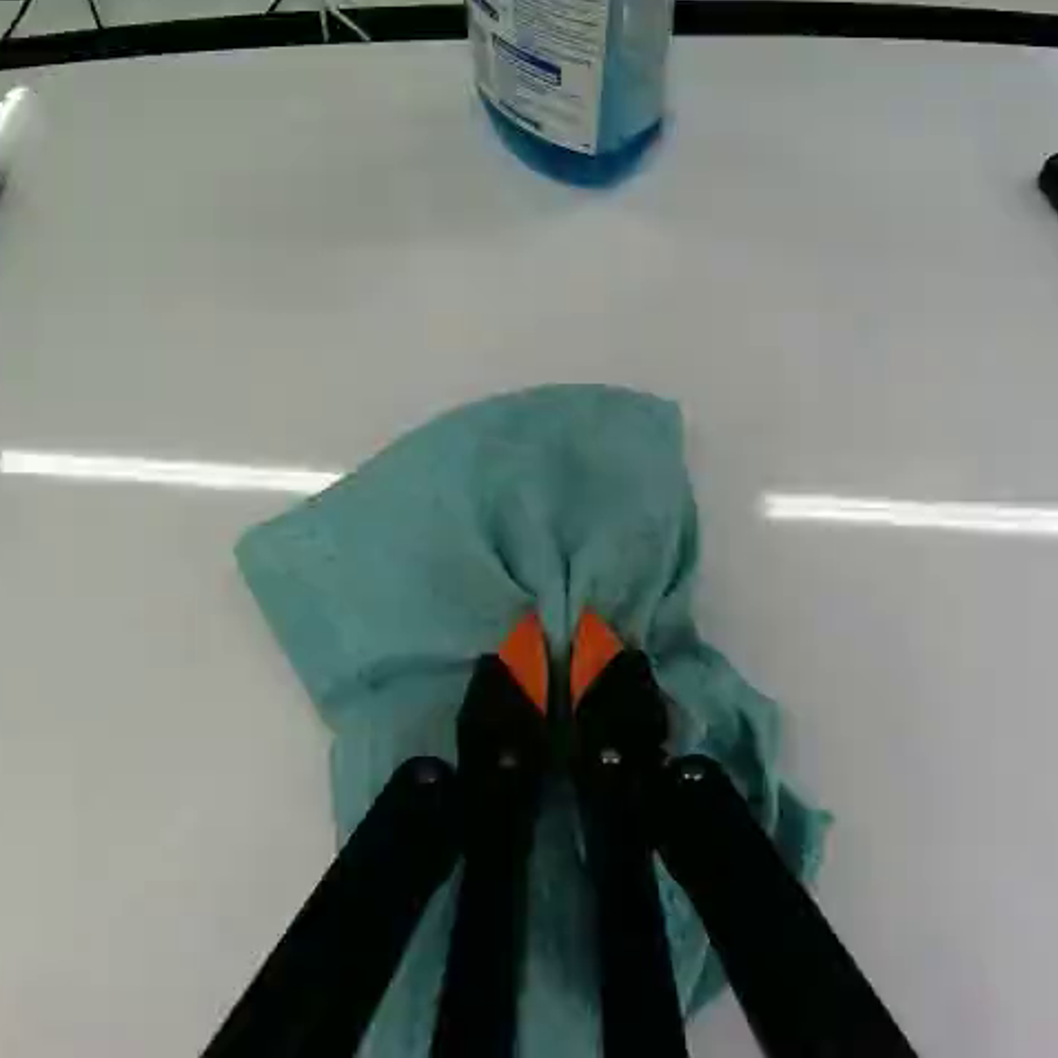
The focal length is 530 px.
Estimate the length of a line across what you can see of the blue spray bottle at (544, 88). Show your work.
Actual size ≈ 9.8 cm
Endpoints: (477, 88), (664, 88)
Size in pixels = 664 - 477 = 187 px
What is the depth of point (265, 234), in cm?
28.7
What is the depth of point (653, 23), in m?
0.22
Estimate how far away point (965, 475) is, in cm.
22.9
